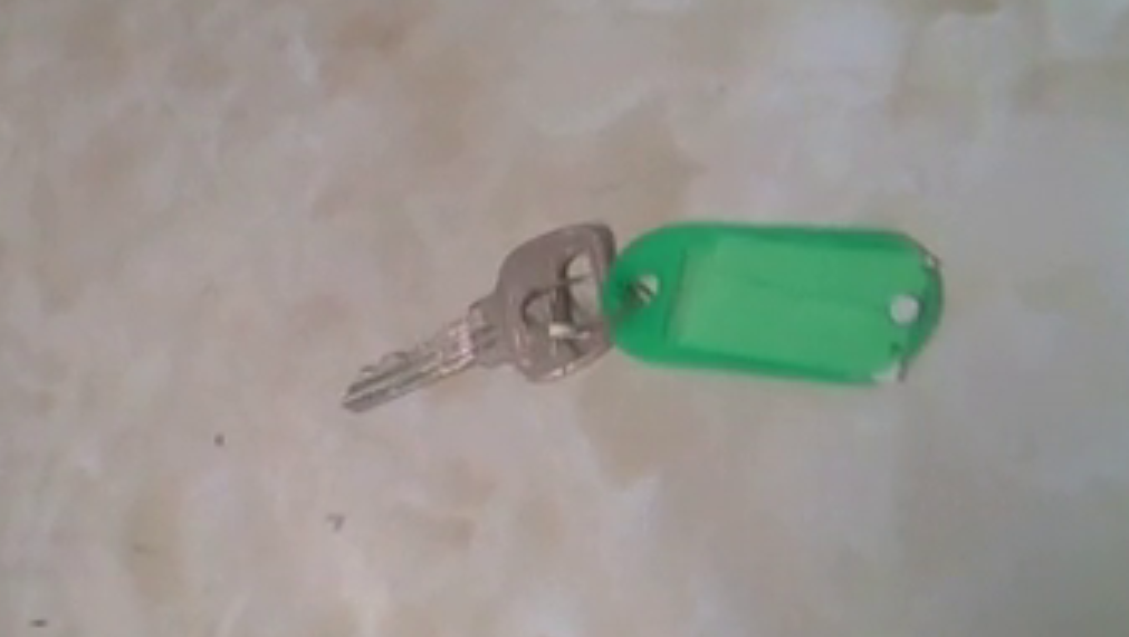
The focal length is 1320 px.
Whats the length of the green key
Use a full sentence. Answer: The estimated length of the green key is 48mm.
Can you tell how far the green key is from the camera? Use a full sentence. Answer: Measured from the camera, the green key is 188mm away.
